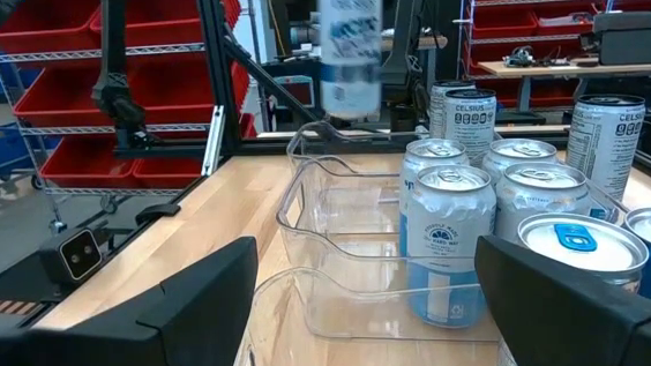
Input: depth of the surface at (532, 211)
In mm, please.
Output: 257 millimetres.
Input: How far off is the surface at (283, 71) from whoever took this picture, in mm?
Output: 3066 millimetres.
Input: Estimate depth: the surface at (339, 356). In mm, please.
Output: 288 millimetres.
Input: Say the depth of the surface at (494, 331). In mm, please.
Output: 294 millimetres.
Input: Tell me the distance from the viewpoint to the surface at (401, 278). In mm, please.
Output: 310 millimetres.
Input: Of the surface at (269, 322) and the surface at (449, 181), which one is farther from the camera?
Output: The surface at (269, 322).
